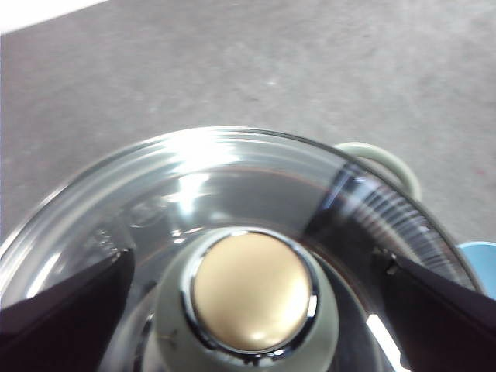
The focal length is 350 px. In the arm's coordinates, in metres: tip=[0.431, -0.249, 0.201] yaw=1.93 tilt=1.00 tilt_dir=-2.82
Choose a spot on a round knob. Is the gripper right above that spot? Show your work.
Round knob: pixel (252, 291)
Going straight down, the gripper lands at: (253, 257)
Offset right in the image ≈ 0.000 m
Offset up in the image ≈ -0.014 m
Image right, in the arm's axes = (cos(yaw), sin(yaw)) = (cos(1.93), sin(1.93)) = (-0.352, 0.936)
Image up, in the arm's axes = (-sin(yaw), cos(yaw)) = (-0.936, -0.352)
Move = offset right × image right + offset up × image up = 0.000 × (-0.352, 0.936) + (-0.014) × (-0.936, -0.352) = (0.013, 0.005) m
Target = tip + move = (0.431, -0.249) + (0.013, 0.005) = (0.444, -0.244) m
Length of the move = √(0.013² + 0.005²) = 0.014 m
Lined up (within 0.02 m)? 0.014 < 0.02, so yes
